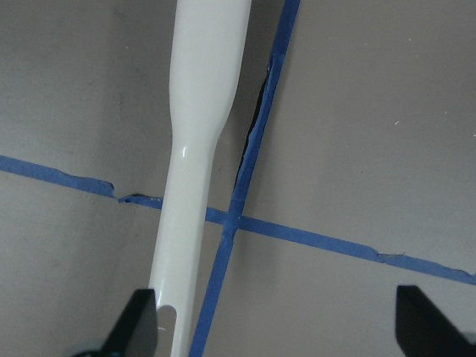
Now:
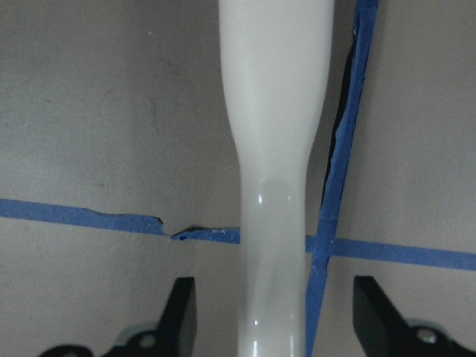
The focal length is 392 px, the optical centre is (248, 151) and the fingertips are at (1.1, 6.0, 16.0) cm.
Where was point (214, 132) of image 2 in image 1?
[163, 124]
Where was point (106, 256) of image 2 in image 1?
[65, 209]
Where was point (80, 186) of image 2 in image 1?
[55, 151]
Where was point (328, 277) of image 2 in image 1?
[233, 246]
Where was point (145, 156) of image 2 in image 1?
[108, 134]
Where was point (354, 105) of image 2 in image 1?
[264, 118]
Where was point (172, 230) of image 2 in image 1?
[120, 194]
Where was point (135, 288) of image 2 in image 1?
[83, 239]
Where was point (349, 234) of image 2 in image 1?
[252, 214]
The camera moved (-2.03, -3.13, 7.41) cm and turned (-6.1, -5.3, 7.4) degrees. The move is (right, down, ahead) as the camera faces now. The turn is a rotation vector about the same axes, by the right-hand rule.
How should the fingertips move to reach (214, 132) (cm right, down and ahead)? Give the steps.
Same point in image 1: (163, 124)
Lens distortion: small
Corrected for the turn = (163, 124) rotated by (6.1, 5.3, -7.4) degrees = (194, 91)
Disparity in y = 91 - 132 = -41 px
Pixels from centre = 91 - 151 = -60 px
Depth = (focal length * move down - pixels from centre * move ahead) / disparity = (392 * (-3.13) - (-60) * 7.41) / (-41) = (-1226.96 - (-444.6)) / (-41) = -782.36 / (-41) = 19.1 cm
Right of the camera = (x - centre x) * depth / focal length = (214 - 248) * 19.1 / 392 = -1.7 cm
Down from the camera = (y - centre y) * depth / focal length = (132 - 151) * 19.1 / 392 = -0.9 cm
From the fingertips = (right, down, depth) - fingertips = (-1.7, -0.9, 19.1) - (1.1, 6.0, 16.0) = (-2.8, -6.9, 3.1) cm
Between the fingers? no
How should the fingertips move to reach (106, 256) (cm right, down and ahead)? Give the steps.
Same point in image 1: (65, 209)
Lens distortion: small
Corrected for the turn = (65, 209) rotated by (6.1, 5.3, -7.4) degrees = (115, 185)
Disparity in y = 185 - 256 = -71 px
Pixels from centre = 185 - 151 = 34 px
Depth = (focal length * move down - pixels from centre * move ahead) / disparity = (392 * (-3.13) - 34 * 7.41) / (-71) = (-1226.96 - 251.94) / (-71) = -1478.9 / (-71) = 20.8 cm
Right of the camera = (x - centre x) * depth / focal length = (106 - 248) * 20.8 / 392 = -7.5 cm
Down from the camera = (y - centre y) * depth / focal length = (256 - 151) * 20.8 / 392 = 5.6 cm
From the fingertips = (right, down, depth) - fingertips = (-7.5, 5.6, 20.8) - (1.1, 6.0, 16.0) = (-8.6, -0.4, 4.8) cm
Between the fingers? no
